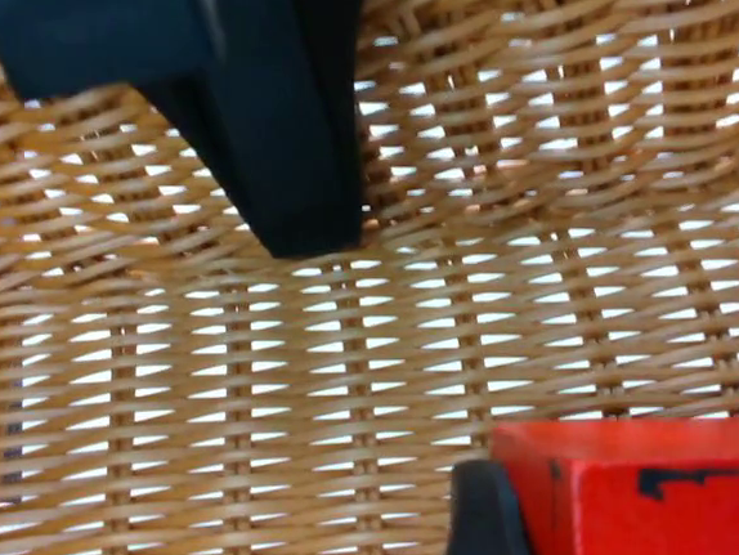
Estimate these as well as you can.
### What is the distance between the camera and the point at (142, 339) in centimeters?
Roughly 18 centimetres.

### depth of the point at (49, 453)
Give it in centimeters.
Around 17 centimetres.

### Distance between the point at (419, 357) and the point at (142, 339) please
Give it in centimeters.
Somewhere around 6 centimetres.

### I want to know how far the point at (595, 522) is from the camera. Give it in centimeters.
Maybe 7 centimetres.

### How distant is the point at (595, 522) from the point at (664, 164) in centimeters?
I get 12 centimetres.

